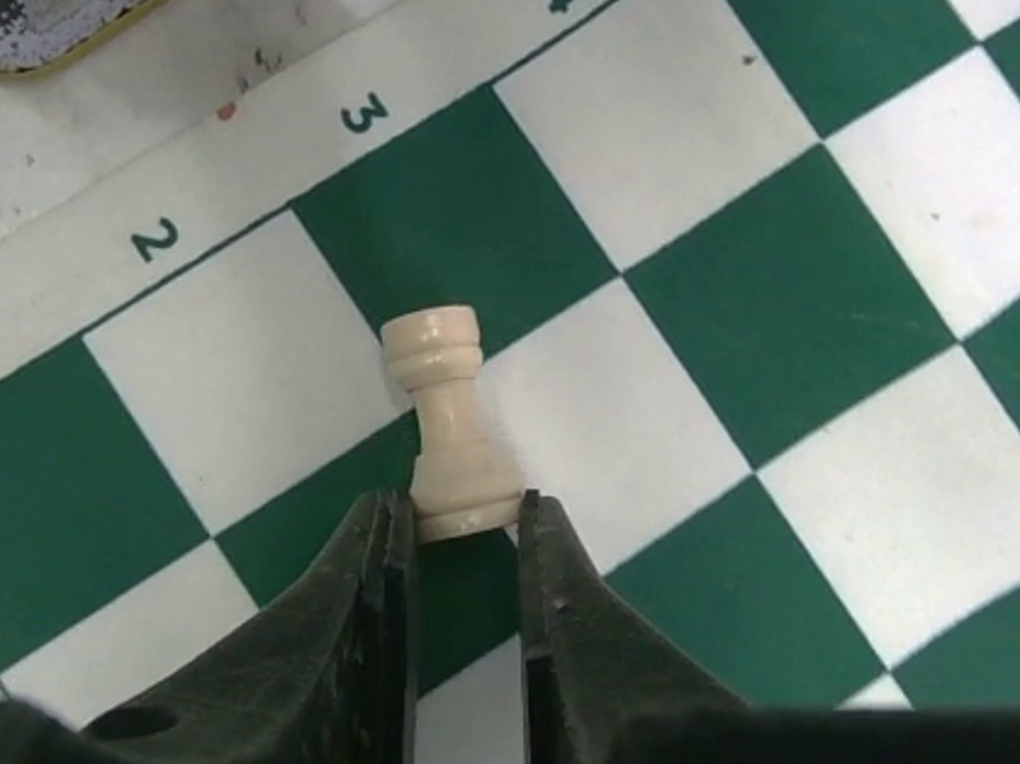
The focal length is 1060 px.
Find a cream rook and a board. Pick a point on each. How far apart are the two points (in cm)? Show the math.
Cream rook: at (444, 402), depth ≈ 15.0 cm
Board: at (979, 281), depth ≈ 16.8 cm
Difference across the image ≈ 8.6 cm
Depth difference = 16.8 - 15.0 = 1.8 cm
Total distance = √(difference across the image² + depth difference²) = √(8.6² + 1.8²) = 8.8 cm
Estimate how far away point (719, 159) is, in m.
0.167
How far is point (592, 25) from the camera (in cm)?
16.8
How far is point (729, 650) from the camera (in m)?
0.160
